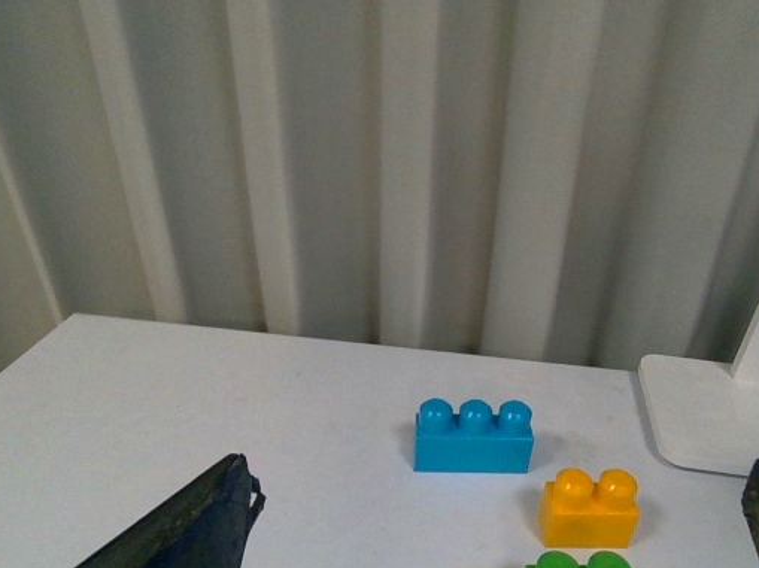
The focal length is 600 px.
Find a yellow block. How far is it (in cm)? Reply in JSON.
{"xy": [589, 509], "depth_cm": 42.5}
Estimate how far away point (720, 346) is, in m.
0.713
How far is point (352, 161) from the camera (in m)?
0.651
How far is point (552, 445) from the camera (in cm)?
54.8
